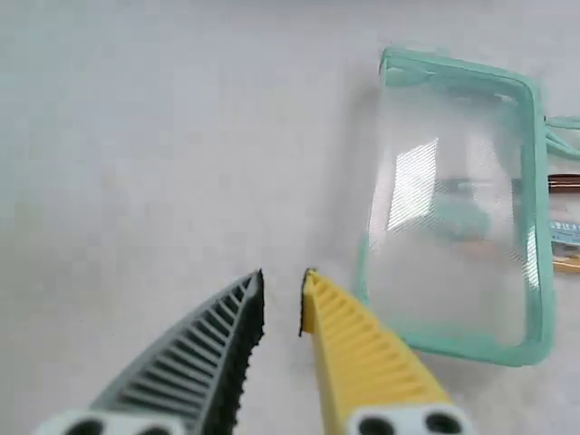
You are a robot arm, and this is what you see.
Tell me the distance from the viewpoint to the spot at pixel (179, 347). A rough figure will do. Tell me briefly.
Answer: 10 centimeters from the camera.
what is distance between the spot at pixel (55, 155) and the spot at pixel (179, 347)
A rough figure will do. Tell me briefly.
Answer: Best guess: 30 centimeters.
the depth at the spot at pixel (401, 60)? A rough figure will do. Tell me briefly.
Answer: It's 33 centimeters away.
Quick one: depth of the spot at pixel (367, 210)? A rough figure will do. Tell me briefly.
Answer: 30 centimeters.
